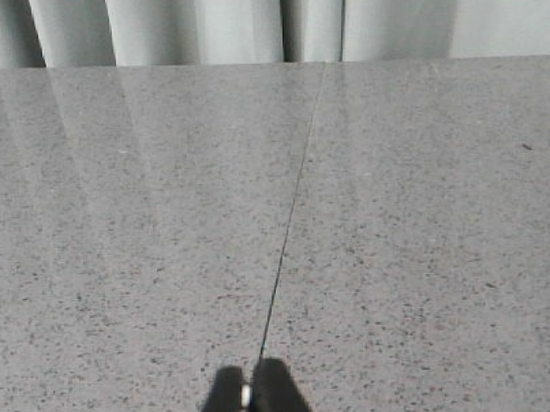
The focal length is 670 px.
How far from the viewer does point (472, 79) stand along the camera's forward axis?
24.94 inches

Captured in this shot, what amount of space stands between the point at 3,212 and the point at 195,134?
174 mm

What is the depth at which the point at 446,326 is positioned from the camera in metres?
0.364

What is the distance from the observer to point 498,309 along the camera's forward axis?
1.222 feet

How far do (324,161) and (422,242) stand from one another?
125 mm

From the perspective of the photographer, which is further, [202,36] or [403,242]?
[202,36]

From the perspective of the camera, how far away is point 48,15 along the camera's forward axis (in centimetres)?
73.6

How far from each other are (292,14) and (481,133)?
0.831ft

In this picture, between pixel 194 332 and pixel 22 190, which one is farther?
pixel 22 190

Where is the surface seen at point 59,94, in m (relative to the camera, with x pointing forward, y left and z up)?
(0.683, 0.220, 0.113)

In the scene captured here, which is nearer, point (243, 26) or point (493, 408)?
point (493, 408)

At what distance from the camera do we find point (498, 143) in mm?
529

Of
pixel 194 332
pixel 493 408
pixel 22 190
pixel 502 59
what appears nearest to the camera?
pixel 493 408

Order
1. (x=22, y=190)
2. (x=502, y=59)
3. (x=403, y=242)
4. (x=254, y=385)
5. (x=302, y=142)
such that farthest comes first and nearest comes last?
(x=502, y=59)
(x=302, y=142)
(x=22, y=190)
(x=403, y=242)
(x=254, y=385)

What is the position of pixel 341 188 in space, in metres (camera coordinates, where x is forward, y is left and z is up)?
(0.491, -0.048, 0.012)

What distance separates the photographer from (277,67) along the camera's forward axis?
701mm

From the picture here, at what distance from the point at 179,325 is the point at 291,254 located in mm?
90

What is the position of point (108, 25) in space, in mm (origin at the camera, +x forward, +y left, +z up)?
(771, 190, 206)

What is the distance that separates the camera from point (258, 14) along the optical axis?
68.7 cm

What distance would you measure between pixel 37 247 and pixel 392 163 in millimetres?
266

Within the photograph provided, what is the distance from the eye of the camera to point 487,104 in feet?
1.935

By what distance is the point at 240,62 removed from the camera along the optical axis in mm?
719
